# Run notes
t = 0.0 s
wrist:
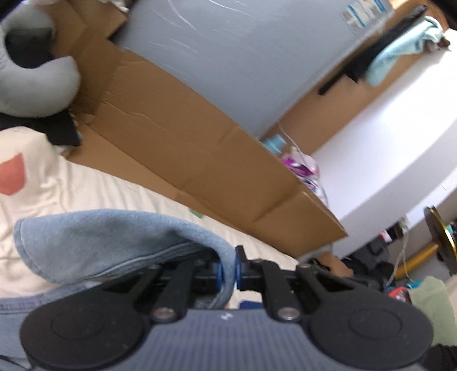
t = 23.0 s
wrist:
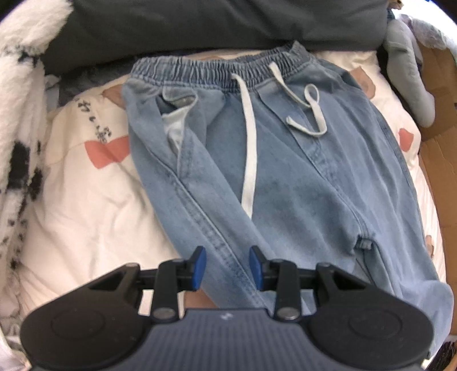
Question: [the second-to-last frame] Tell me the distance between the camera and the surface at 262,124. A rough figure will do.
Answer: 480 mm

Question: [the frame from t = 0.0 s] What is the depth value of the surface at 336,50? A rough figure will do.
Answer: 340 mm

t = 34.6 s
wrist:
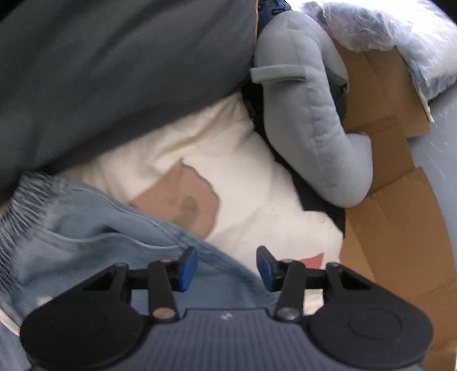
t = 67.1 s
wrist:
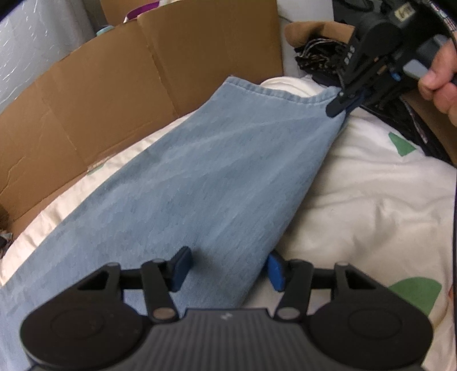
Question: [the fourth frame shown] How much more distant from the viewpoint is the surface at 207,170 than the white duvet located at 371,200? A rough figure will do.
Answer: 57 mm

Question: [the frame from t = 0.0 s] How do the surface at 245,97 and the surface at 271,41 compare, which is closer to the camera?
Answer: the surface at 271,41

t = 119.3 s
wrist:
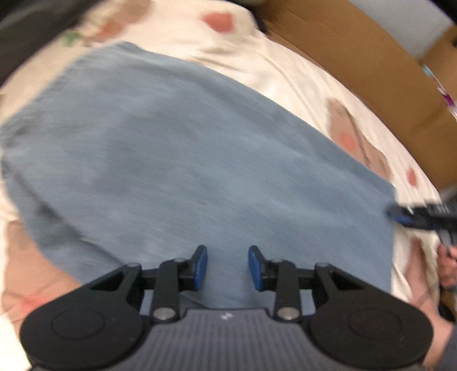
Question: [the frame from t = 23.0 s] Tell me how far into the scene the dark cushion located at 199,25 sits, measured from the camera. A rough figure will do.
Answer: 231 mm

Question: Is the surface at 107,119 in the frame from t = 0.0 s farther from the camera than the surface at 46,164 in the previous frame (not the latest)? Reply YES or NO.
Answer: YES

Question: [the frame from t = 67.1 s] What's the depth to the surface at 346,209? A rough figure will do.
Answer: 152 mm

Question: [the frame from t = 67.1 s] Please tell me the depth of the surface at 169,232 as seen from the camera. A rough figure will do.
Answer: 176 mm

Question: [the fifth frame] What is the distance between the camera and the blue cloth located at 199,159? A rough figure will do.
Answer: 199 mm

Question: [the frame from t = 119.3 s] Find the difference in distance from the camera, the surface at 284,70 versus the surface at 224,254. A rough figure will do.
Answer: 155 mm

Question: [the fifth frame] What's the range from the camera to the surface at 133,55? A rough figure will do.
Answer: 176 mm

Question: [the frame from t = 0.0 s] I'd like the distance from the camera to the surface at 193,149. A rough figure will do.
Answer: 457 mm

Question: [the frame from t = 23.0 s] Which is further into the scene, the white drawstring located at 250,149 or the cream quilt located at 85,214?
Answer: the white drawstring

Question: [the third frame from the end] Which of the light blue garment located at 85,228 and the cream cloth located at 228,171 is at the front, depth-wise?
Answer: the light blue garment

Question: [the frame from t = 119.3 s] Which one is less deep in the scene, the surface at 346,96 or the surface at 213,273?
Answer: the surface at 213,273

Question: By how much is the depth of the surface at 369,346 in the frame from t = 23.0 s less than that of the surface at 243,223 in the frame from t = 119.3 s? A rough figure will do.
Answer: 159 mm

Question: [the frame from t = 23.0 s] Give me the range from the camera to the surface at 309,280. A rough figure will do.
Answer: 89 mm

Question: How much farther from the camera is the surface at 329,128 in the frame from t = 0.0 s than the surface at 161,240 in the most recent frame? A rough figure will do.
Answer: 571 mm

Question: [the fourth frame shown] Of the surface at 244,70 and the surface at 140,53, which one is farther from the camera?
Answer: the surface at 244,70

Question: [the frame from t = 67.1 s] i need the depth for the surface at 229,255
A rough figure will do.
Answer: 147 mm

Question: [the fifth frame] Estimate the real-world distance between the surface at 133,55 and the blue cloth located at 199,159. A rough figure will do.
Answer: 145 mm

